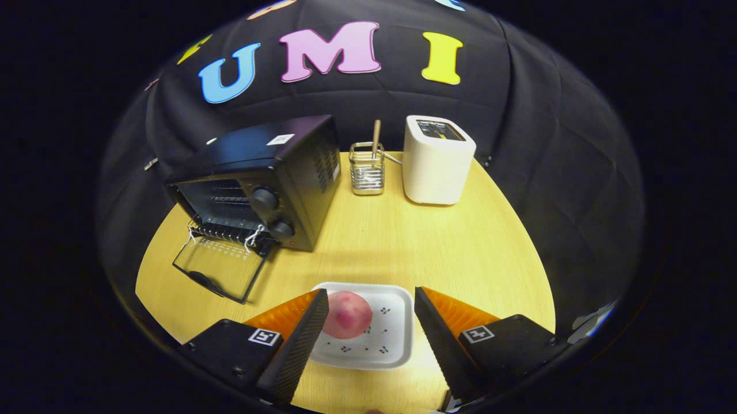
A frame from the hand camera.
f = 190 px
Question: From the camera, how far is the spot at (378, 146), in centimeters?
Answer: 44 centimeters.

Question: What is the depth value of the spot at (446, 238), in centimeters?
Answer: 33 centimeters.

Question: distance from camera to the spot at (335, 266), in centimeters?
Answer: 30 centimeters.

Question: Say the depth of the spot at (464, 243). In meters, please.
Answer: 0.32 meters.

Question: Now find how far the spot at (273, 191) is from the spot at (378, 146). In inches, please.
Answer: 12 inches.

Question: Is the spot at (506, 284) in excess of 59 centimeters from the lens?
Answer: No.

